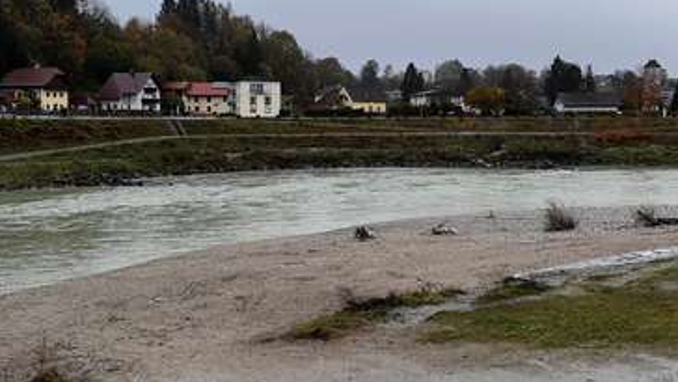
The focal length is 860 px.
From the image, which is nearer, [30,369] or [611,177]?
[30,369]

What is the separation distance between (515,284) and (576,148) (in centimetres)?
5466

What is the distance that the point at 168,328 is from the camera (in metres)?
15.4

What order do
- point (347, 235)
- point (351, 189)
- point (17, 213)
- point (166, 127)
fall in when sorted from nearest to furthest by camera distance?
1. point (347, 235)
2. point (17, 213)
3. point (351, 189)
4. point (166, 127)

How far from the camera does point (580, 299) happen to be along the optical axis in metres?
15.5

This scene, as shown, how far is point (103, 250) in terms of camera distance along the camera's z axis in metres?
26.4

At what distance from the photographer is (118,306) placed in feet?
56.8

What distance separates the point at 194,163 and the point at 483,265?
141 ft

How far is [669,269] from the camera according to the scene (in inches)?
703

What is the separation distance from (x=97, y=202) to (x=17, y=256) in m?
15.1

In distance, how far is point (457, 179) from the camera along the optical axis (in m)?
51.8

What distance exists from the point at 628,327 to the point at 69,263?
1612 cm

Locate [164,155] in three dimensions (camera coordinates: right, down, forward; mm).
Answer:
(-12455, -2563, 61930)

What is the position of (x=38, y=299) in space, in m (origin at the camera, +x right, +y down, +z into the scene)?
(-6.34, 2.27, 18.52)

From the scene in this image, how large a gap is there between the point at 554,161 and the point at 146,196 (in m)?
35.4

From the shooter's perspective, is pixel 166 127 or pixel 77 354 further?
pixel 166 127

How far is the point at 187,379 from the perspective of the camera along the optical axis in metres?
12.1

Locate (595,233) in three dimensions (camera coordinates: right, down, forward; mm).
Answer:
(7833, 1311, 25935)

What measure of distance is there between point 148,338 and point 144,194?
97.7ft

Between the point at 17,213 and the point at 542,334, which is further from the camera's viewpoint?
the point at 17,213

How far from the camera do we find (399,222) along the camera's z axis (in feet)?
103

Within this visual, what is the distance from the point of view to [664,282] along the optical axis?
16429mm

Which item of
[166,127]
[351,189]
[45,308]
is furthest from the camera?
[166,127]
